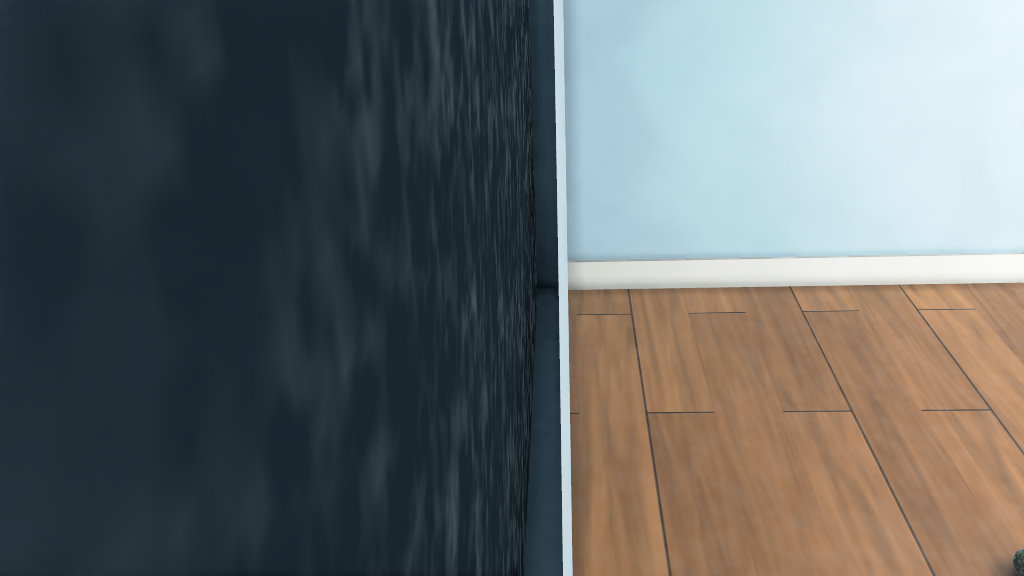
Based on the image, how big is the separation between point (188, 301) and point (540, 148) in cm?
218.1

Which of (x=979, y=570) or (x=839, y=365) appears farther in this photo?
(x=839, y=365)

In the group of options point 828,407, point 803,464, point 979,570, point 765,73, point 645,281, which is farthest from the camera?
point 645,281

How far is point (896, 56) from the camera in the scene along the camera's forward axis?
220.9cm

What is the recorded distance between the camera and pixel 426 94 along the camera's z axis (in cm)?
54.7

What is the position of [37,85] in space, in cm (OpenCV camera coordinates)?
(-7.2, -3.1, 14.4)

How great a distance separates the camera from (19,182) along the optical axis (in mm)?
138

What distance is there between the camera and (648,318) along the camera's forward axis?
7.677 feet

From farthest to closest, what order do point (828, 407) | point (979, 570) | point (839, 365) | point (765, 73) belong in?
point (765, 73), point (839, 365), point (828, 407), point (979, 570)

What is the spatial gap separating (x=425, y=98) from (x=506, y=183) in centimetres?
72.5

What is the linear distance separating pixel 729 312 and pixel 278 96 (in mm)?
2177

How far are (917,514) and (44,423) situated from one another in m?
1.735

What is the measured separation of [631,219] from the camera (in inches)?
95.26

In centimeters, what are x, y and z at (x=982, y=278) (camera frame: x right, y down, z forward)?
(121.6, -2.5, 243.3)

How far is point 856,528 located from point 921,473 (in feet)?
0.727

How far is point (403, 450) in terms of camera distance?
45.3cm

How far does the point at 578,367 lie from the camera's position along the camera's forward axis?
7.026 ft

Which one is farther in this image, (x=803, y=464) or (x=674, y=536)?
(x=803, y=464)

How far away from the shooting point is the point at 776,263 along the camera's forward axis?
8.011 feet

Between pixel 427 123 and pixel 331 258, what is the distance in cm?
24.5

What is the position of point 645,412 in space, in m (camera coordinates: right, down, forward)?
(0.279, 0.260, 1.967)

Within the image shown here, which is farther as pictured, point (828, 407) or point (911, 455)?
point (828, 407)

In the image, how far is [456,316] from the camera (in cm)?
67.6
